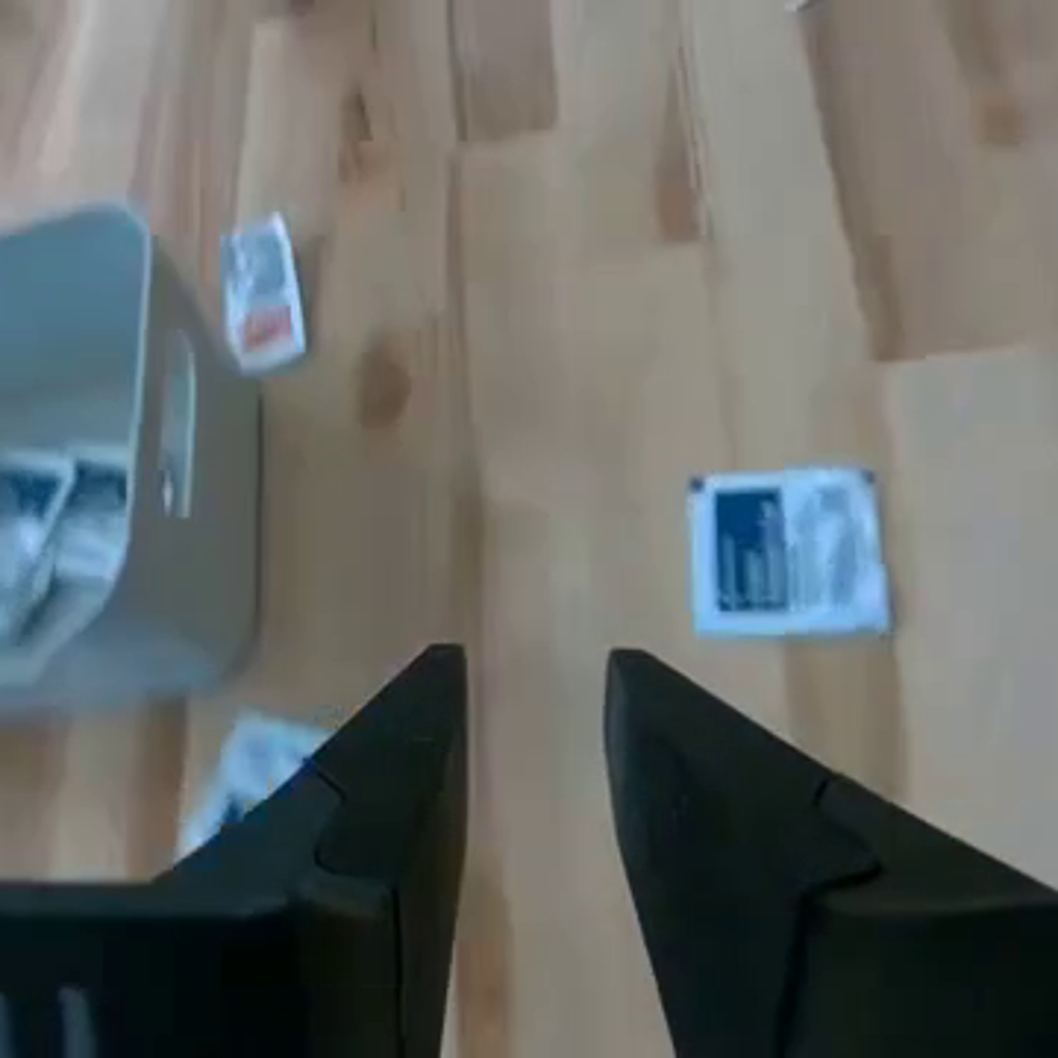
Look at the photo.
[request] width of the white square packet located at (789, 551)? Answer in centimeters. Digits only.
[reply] 5.3
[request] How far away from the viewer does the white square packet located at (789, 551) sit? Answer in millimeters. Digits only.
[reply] 270
